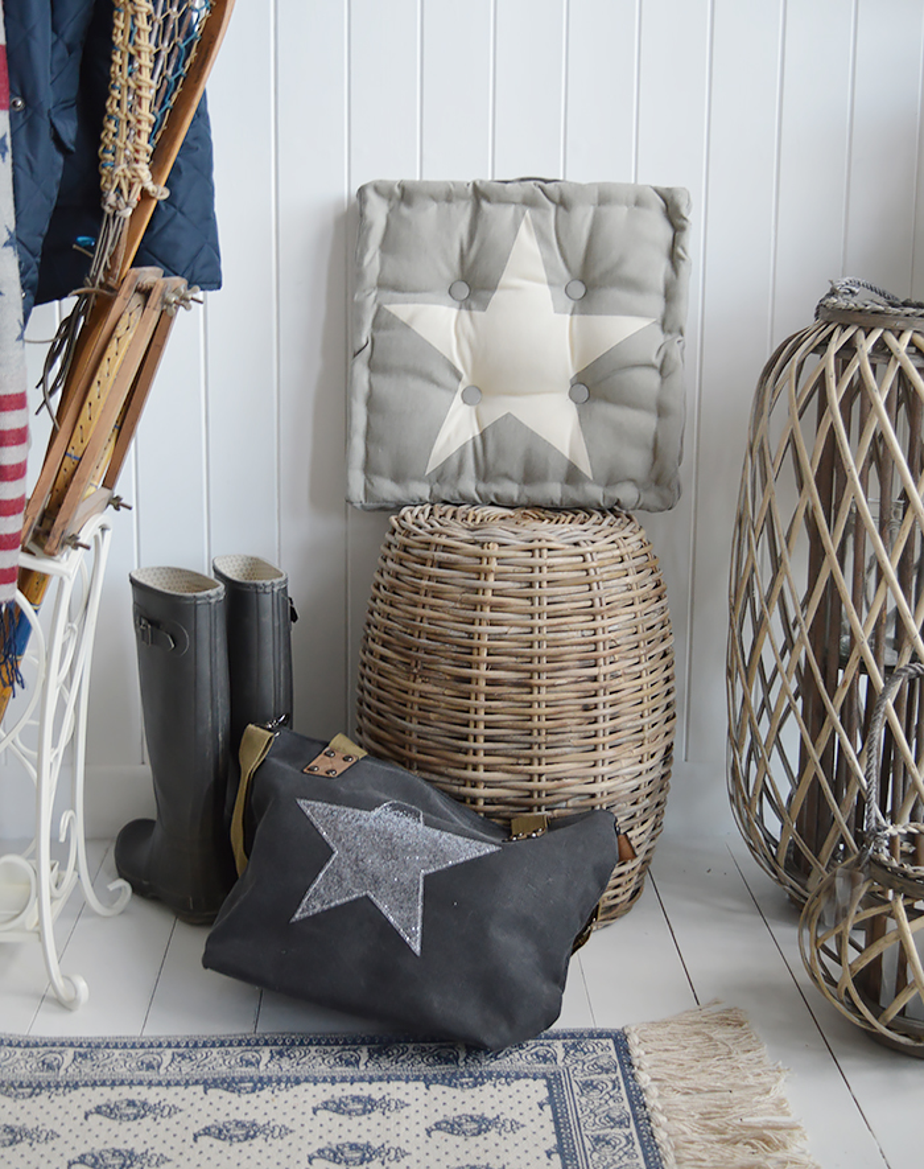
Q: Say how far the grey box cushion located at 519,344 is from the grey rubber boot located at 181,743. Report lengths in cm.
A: Approximately 61.4 cm
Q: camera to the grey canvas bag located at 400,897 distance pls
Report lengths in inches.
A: Approximately 70.5 in
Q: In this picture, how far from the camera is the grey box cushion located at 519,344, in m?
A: Approximately 2.069 m
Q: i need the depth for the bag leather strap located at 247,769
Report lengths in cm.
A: Approximately 193.5 cm
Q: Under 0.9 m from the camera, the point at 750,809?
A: No
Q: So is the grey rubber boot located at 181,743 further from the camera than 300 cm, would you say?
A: No
